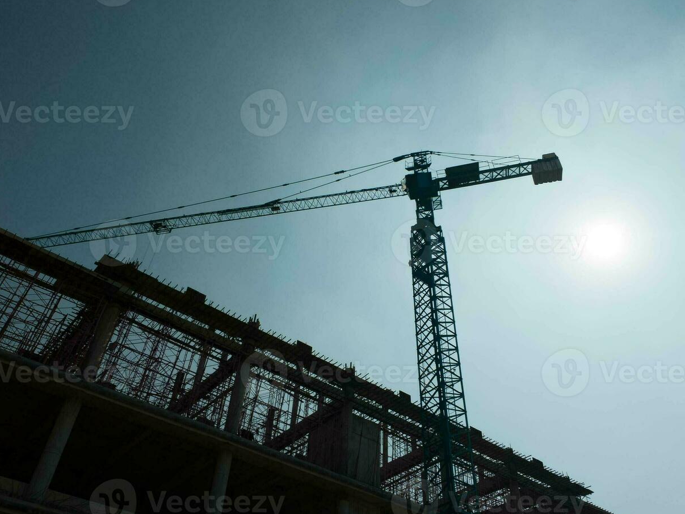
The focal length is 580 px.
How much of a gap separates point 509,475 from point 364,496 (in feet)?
46.4

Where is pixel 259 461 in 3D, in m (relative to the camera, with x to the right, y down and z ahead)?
(-3.83, 9.46, 27.11)

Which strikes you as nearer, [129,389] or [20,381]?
[20,381]

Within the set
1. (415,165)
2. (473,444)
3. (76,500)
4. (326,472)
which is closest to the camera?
(76,500)

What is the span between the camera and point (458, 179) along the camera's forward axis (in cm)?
4618

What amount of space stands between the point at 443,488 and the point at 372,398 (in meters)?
6.73

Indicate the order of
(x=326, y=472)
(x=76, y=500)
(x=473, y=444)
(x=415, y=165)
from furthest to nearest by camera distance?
(x=415, y=165) > (x=473, y=444) > (x=326, y=472) > (x=76, y=500)

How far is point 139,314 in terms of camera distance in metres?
29.3

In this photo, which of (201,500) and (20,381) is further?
(201,500)

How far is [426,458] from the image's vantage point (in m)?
34.6

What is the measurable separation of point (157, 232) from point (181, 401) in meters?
18.9

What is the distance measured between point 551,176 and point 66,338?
35.3 meters

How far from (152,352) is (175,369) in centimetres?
137

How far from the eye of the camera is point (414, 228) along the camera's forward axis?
43436 millimetres

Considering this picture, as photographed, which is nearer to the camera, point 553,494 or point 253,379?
point 253,379

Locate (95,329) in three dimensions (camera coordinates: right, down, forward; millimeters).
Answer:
(-11467, 3365, 27859)

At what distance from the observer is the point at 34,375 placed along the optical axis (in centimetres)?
2289

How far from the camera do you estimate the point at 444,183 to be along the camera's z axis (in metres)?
46.6

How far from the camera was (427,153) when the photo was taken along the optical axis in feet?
157

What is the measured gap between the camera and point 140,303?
2887 centimetres

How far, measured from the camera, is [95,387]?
23.6 metres

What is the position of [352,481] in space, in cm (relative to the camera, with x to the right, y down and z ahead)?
(50, 1104, 2844)

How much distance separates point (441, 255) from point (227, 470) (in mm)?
22028
